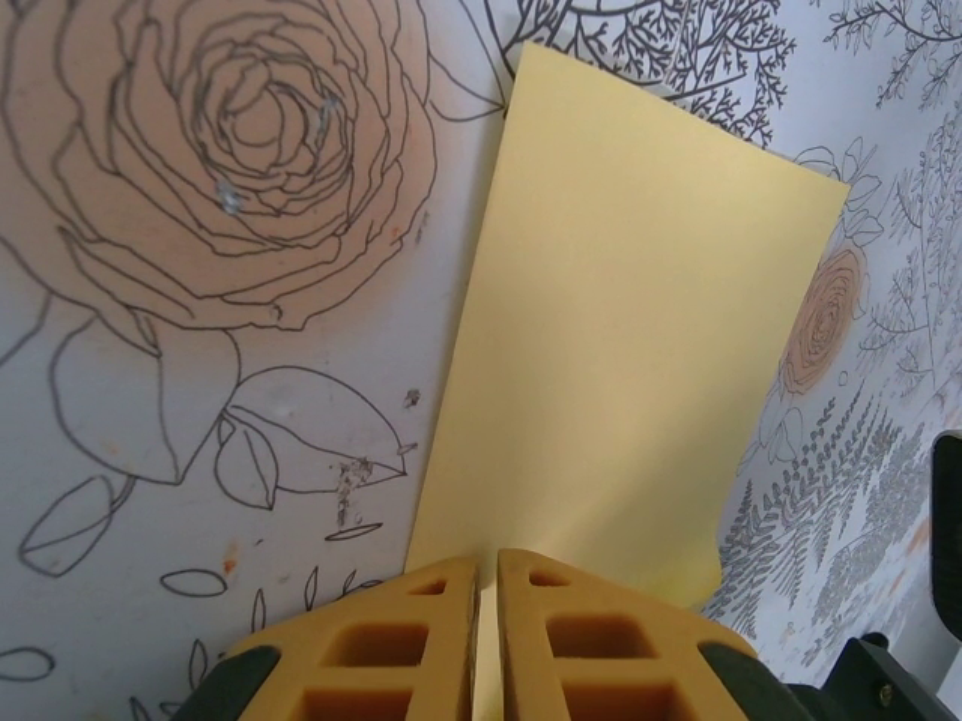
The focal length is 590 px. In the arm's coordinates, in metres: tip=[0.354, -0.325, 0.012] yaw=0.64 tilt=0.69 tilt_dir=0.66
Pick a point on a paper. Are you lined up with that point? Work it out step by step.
Paper: at (650, 247)
Spot straight below the gripper: (479, 574)
Error right in the image ≈ 0.033 m
Error up in the image ≈ 0.048 m
Image right, in the arm's axes = (cos(yaw), sin(yaw)) = (cos(0.64), sin(0.64)) = (0.802, 0.597)
Image up, in the arm's axes = (-sin(yaw), cos(yaw)) = (-0.597, 0.802)
Move = error right · image right + error up · image up = 0.033 · (0.802, 0.597) + 0.048 · (-0.597, 0.802) = (-0.002, 0.058) m
Goal = tip + move = (0.354, -0.325) + (-0.002, 0.058) = (0.352, -0.267) m
Distance to move = √((-0.002)² + 0.058²) = 0.058 m
Lined up (within 0.02 m)? 0.058 ≥ 0.02, so no
